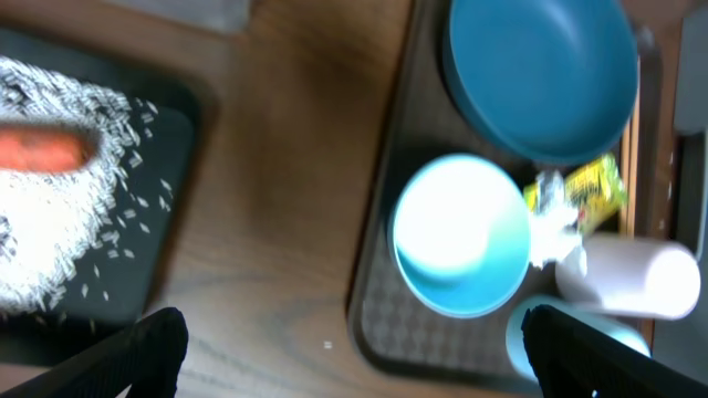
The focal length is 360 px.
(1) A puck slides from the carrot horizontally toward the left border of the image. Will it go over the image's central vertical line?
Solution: No
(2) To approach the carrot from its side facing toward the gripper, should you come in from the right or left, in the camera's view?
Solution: Right
